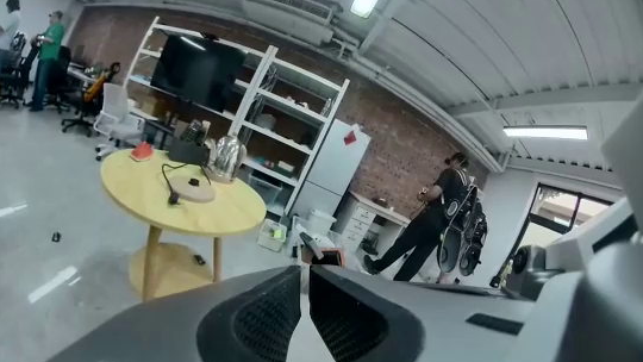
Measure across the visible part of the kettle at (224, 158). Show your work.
Real size ~ 14.5 cm
Endpoints: (208, 158), (243, 158)
Size in pixels = 243 - 208 = 35 px
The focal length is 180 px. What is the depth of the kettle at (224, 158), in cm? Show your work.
Depth = focal length * real size / size in pixels = 180 * 14.5 / 35 = 74.6 cm
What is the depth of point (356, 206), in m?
2.359
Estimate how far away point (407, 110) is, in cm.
276.1
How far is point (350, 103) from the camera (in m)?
2.684
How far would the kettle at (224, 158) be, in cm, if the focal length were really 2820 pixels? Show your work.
Depth = focal length * real size / size in pixels = 2820 * 14.5 / 35 = 1168.3 cm
